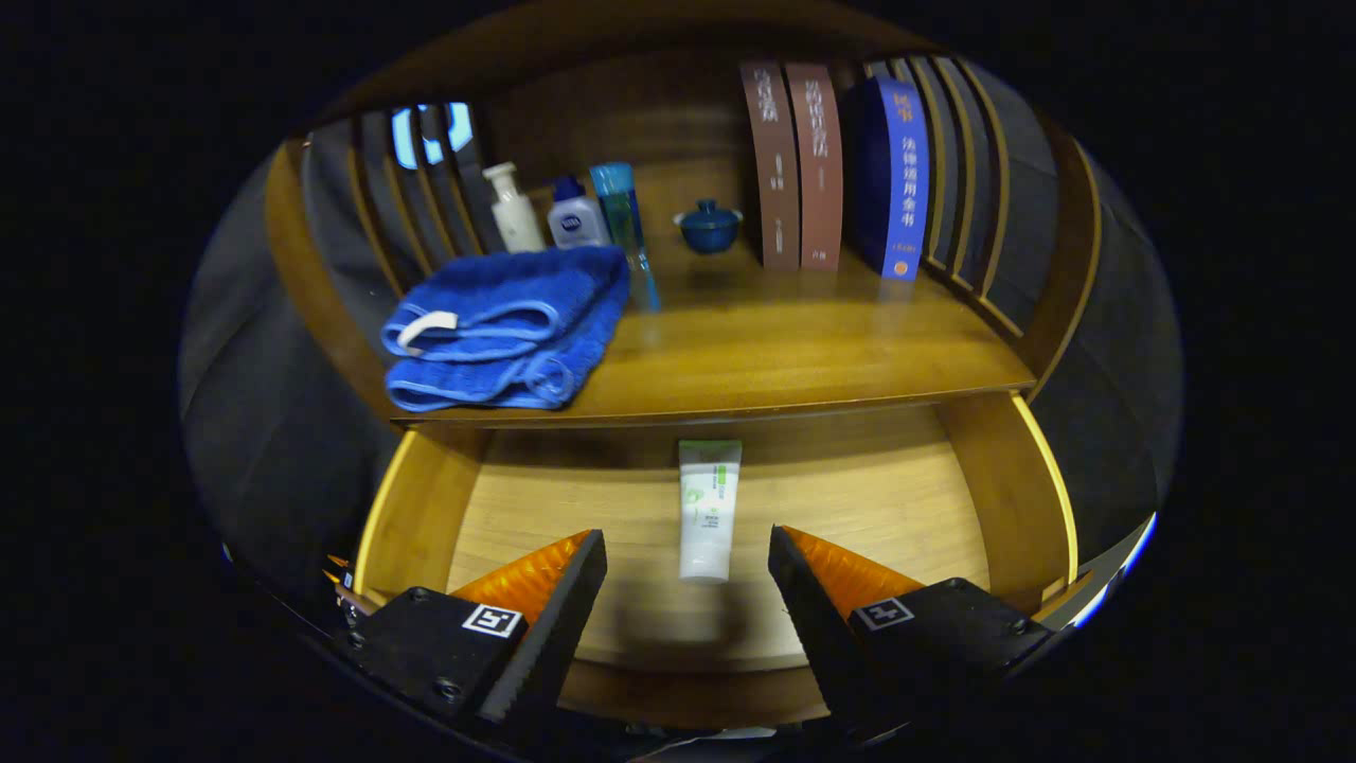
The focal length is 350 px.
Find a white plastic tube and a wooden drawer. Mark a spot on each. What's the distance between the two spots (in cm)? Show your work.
White plastic tube: at (708, 457), depth ≈ 28.9 cm
Wooden drawer: at (925, 485), depth ≈ 24.6 cm
Difference across the image ≈ 19.8 cm
Depth difference = 28.9 - 24.6 = 4.3 cm
Total distance = sqrt(difference across the image^2 + depth difference^2) = sqrt(19.8^2 + 4.3^2) = 20.3 cm
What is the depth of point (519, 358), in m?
0.197
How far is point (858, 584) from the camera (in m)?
0.083
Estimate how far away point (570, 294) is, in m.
0.204
